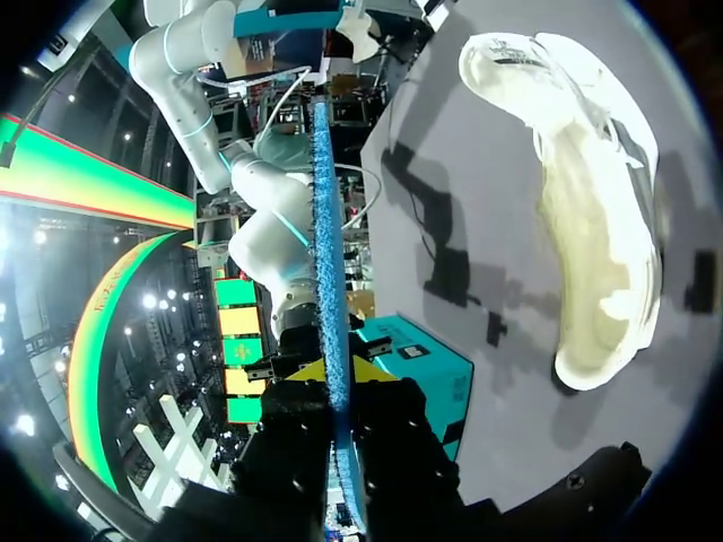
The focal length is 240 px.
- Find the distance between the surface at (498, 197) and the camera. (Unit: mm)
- Approx. 267 mm
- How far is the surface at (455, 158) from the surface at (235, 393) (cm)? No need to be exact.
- Approx. 707 cm
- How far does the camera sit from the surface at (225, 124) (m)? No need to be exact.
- Approx. 1.96 m
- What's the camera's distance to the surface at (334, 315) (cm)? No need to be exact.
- Approx. 7 cm
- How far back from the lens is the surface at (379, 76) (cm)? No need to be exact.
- Approx. 215 cm
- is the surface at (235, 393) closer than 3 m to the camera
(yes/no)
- No
